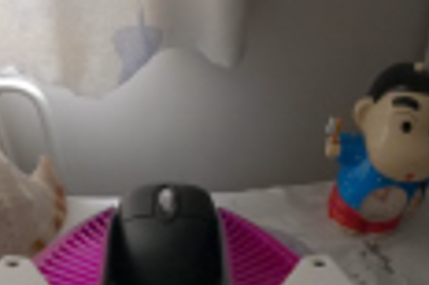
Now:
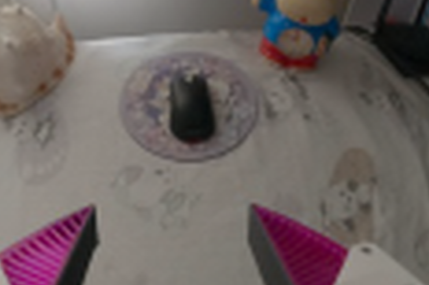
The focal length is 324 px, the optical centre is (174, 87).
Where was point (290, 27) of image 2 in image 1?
[381, 185]
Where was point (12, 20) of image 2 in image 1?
out of view
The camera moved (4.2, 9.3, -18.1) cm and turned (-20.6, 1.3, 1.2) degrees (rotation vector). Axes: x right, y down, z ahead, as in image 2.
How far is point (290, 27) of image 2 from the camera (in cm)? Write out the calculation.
Match in image 1: (381, 185)
Lens distortion: too large to triangulate
Depth by eye: about 51.1 cm
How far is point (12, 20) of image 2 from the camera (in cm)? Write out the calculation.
Match in image 1: out of view, so can't triangulate
Depth by eye: about 47.3 cm
